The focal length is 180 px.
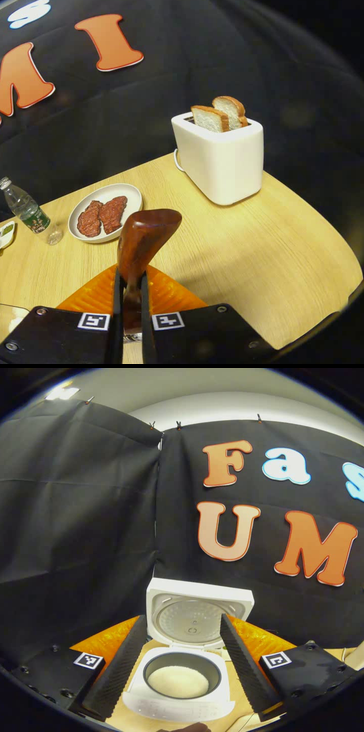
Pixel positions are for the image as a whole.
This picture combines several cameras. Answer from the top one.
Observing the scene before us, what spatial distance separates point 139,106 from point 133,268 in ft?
1.950

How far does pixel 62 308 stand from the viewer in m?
0.056

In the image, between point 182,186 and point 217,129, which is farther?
point 182,186

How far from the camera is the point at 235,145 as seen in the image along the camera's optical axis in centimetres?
27.4

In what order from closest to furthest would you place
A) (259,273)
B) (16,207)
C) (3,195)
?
(259,273) → (16,207) → (3,195)

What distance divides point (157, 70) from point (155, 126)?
245 mm

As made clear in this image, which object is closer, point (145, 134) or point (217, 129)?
point (217, 129)

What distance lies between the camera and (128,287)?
10.3 cm

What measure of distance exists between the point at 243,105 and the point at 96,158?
0.650m

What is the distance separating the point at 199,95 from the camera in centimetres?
61.2

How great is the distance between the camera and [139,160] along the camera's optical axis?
662 millimetres

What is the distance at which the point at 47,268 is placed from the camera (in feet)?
0.891

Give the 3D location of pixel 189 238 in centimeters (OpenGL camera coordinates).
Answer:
(1.8, -11.4, -31.1)

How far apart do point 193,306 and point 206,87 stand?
719 millimetres

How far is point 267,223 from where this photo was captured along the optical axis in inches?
11.76

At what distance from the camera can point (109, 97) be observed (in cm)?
50.5

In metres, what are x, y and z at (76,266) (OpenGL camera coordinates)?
(-0.200, -0.198, -0.278)
